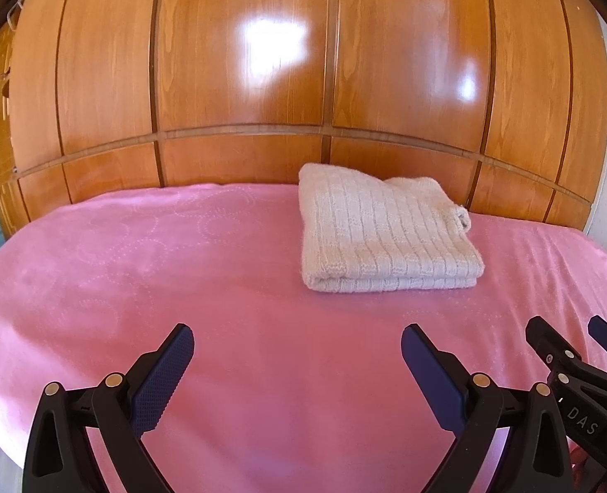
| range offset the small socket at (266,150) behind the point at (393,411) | Not in the image |
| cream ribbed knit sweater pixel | (381,236) |
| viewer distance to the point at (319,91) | 44.1 cm |
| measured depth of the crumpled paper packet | Not found |
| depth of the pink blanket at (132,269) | 29.0 cm |
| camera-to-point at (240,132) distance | 49.2 cm |
